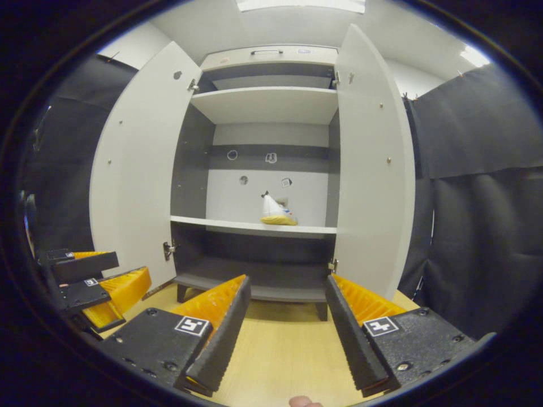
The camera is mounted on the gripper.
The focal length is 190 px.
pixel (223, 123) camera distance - 69.4 centimetres
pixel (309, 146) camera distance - 66.7 centimetres
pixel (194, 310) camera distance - 8.8 centimetres
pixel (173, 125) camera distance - 41.4 centimetres
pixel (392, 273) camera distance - 15.0 centimetres
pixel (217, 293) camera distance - 11.3 centimetres
